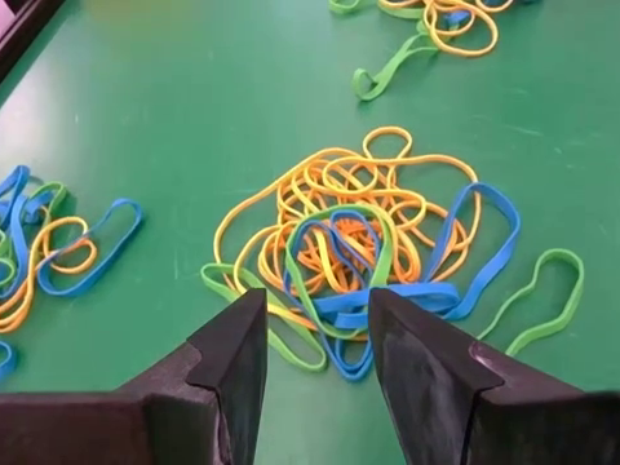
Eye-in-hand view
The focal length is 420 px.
Input: From the viewpoint of this shot, is point (350, 270) under 350 mm away? Reply YES or NO.
Output: YES
Input: From the viewpoint of this shot, is point (599, 279) under 470 mm away? Reply YES or NO.
Output: YES
Input: From the viewpoint of this shot, is point (284, 88) under 550 mm away? Reply YES or NO.
Output: YES
